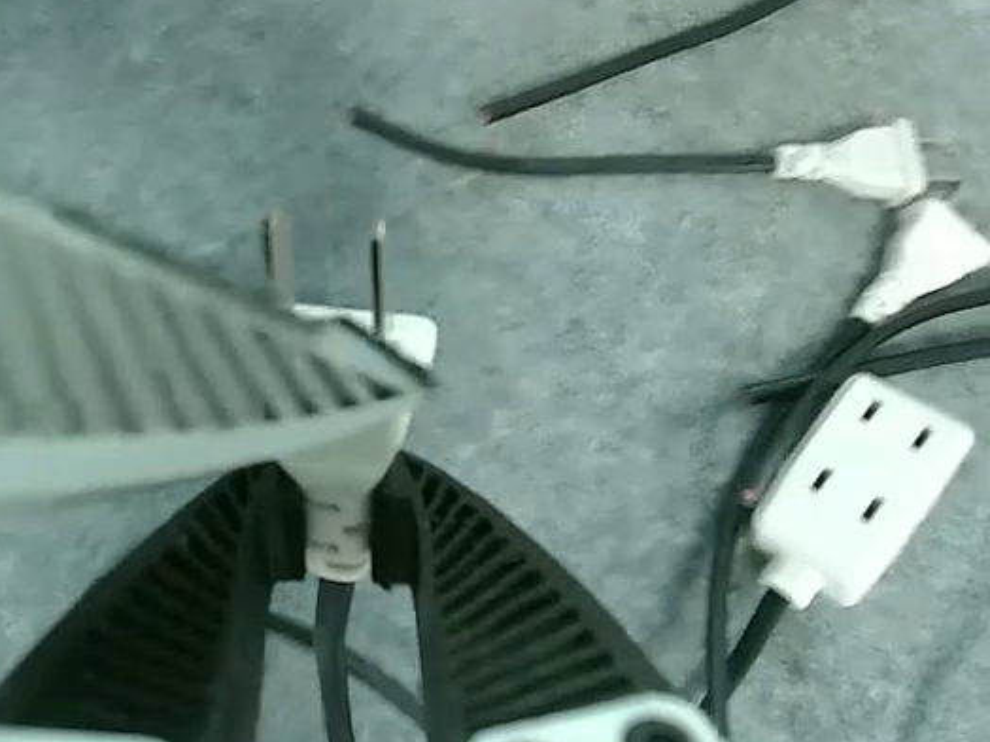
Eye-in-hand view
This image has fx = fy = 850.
(1) Tell me the actual length of the outlet socket. [centimetres] Round it. Tell me briefly.
Solution: Lengthwise, the outlet socket comes in at around 6 cm.
(2) Compute the depth of the two-prong plug in camera coordinates. [centimetres] Round it. Tell me briefly.
Solution: From where the picture was taken, the two-prong plug is about 12 cm away.
